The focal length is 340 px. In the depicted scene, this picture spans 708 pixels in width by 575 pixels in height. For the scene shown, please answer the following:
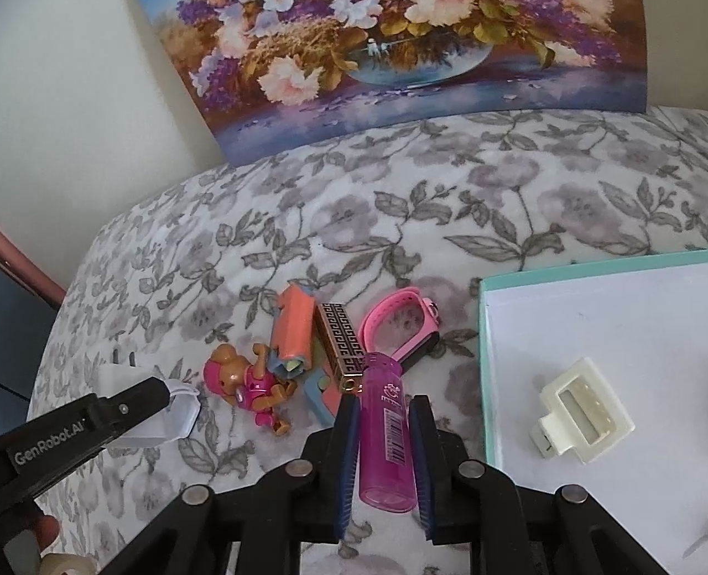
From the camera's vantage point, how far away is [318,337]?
246 mm

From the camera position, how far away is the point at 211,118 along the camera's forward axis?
427mm

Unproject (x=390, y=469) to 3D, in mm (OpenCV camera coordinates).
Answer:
(11, 56, 94)

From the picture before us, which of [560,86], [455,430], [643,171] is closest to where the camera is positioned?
[455,430]

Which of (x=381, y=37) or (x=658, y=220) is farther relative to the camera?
(x=381, y=37)

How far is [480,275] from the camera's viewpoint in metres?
0.238

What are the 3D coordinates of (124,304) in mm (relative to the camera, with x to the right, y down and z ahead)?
(-341, 18, 421)

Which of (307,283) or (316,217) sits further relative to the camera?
(316,217)

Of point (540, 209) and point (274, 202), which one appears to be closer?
point (540, 209)

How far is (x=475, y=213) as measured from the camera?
270mm

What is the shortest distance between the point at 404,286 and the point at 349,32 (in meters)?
0.301

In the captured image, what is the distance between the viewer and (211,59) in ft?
1.159

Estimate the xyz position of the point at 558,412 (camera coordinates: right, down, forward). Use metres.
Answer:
(0.108, 0.065, 0.147)

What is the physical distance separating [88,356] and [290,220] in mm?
390

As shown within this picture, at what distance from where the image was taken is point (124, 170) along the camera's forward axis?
1.915ft

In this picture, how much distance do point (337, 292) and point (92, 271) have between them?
61.2 cm

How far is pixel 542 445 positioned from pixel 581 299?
4.05 inches

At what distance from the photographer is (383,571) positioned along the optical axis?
0.153 metres

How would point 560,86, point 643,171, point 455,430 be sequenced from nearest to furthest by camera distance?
point 455,430 < point 643,171 < point 560,86

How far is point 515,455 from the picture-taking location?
16.3 cm

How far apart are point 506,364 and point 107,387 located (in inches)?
9.35

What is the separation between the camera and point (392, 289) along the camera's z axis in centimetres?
26.0
